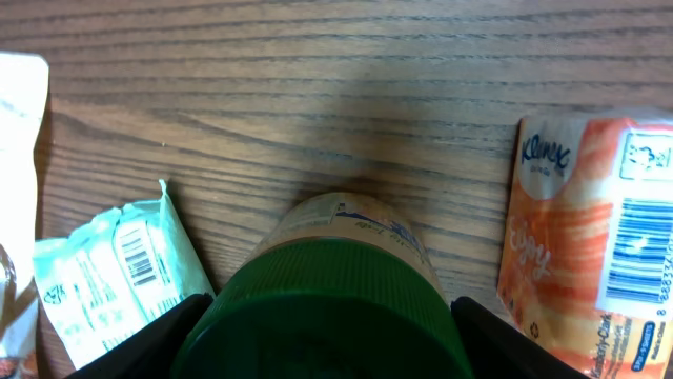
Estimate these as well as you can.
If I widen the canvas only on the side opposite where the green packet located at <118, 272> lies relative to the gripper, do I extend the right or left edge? right
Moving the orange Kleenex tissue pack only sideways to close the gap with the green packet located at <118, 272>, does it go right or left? left
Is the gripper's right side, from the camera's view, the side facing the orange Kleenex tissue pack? yes
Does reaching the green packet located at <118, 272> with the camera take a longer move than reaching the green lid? yes
